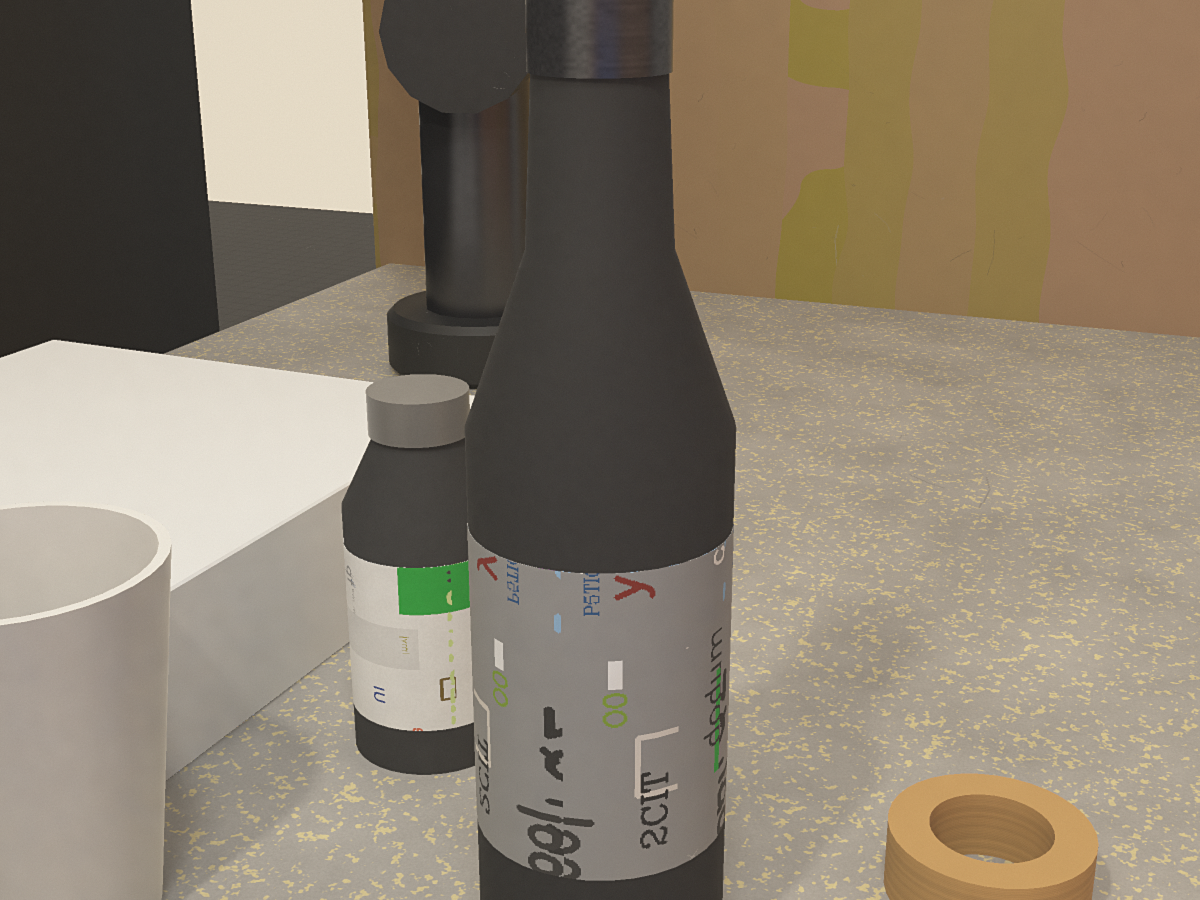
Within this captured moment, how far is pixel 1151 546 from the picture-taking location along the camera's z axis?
62.5cm

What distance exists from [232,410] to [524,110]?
11.36 inches

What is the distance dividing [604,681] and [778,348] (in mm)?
604

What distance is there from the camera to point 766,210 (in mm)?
1011

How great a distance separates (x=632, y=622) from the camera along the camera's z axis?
1.058 ft

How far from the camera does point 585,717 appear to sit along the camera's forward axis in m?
0.33

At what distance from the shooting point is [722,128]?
39.59 inches

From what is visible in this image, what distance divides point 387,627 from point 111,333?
745 millimetres

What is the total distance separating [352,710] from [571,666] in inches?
7.53

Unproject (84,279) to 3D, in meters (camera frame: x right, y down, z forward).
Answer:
(-0.365, -0.121, 1.083)

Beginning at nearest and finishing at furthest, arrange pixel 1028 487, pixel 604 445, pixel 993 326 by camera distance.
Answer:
pixel 604 445
pixel 1028 487
pixel 993 326

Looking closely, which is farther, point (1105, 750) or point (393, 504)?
point (1105, 750)

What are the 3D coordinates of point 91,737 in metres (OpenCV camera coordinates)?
(-0.118, 0.067, 0.354)

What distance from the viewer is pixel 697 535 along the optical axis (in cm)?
32.4

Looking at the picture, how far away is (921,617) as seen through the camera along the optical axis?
0.56 m

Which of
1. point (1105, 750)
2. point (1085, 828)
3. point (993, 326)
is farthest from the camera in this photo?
point (993, 326)

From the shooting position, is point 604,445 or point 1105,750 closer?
point 604,445

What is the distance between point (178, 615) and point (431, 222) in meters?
0.42

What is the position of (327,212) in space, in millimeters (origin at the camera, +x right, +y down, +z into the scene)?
(-980, -854, 5502)

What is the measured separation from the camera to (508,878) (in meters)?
0.35

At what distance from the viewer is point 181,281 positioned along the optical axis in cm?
118.5

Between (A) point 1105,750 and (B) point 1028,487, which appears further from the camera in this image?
(B) point 1028,487

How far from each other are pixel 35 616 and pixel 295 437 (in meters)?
0.24
